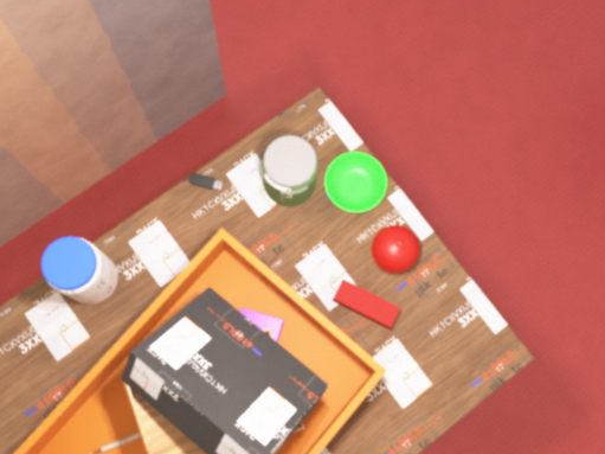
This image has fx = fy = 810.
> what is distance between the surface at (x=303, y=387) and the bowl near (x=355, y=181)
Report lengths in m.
0.34 m
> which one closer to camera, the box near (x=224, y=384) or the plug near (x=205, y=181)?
The box
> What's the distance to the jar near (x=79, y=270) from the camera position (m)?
1.05 m
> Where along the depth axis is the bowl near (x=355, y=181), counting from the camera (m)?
1.22 m
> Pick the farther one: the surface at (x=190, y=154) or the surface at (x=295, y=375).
The surface at (x=190, y=154)
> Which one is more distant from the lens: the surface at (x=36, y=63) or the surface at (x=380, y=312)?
The surface at (x=36, y=63)
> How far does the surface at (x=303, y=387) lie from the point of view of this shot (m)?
1.04 m
